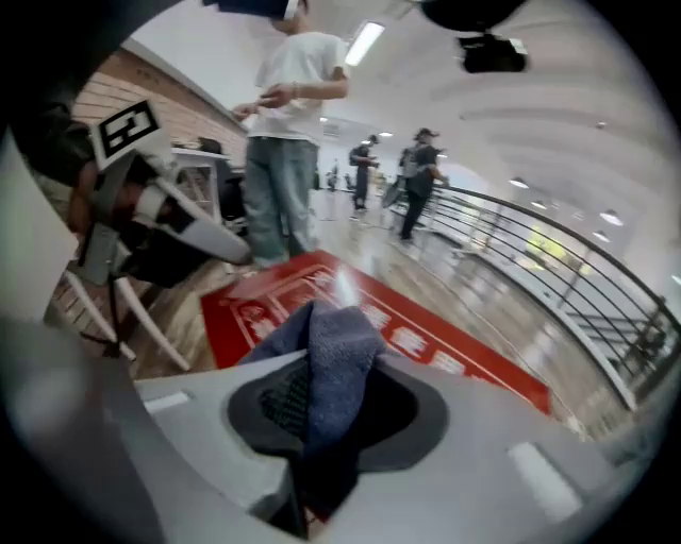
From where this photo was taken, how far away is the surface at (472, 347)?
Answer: 12.2 centimeters, roughly.
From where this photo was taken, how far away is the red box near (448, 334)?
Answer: 13.6 centimeters, roughly.
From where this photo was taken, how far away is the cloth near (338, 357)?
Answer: 7.9 centimeters, roughly.
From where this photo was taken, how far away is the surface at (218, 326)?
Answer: 12.8 centimeters, roughly.
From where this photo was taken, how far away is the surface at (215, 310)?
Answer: 14.2 centimeters, roughly.
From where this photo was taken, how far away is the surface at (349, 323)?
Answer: 9.7 centimeters, roughly.
